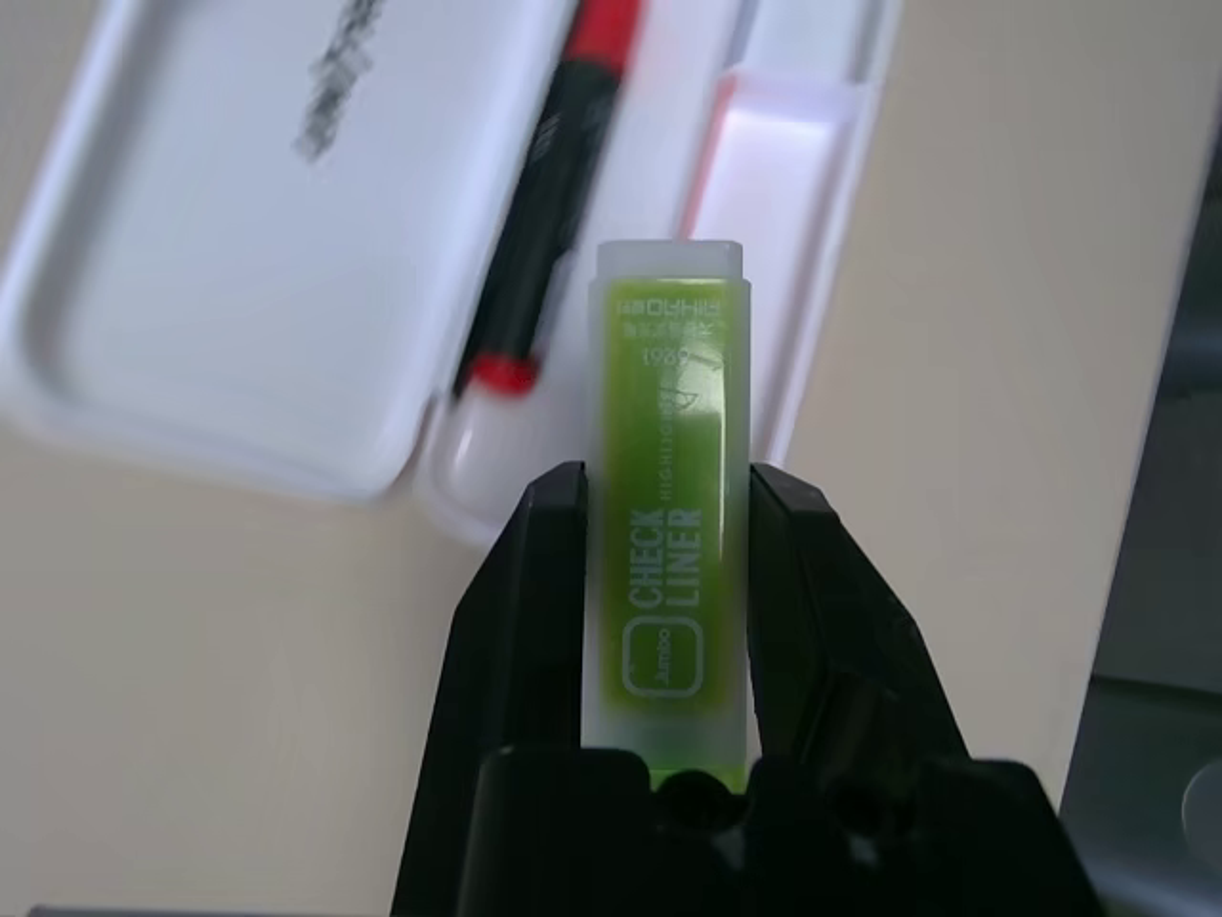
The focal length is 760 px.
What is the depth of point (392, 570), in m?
0.202
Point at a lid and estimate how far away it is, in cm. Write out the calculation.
Location: (256, 237)
Endpoints: (60, 134), (481, 272)
Span in pixels = √((481 − 60)² + (272 − 134)²) = 443 px
Real span ≈ 9.4 cm
Distance = focal length × real span / span in pixels = 760 × 9.4 / 443 = 16.1 cm
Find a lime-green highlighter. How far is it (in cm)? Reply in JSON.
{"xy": [663, 688], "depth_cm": 10.7}
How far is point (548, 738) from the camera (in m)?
0.070
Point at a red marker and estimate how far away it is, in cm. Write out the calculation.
Location: (569, 132)
Endpoints: (516, 186), (586, 206)
Span in pixels = √((586 − 516)² + (206 − 186)²) = 73 px
Real span ≈ 1.9 cm
Distance = focal length × real span / span in pixels = 760 × 1.9 / 73 = 19.8 cm
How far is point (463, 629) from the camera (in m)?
0.085
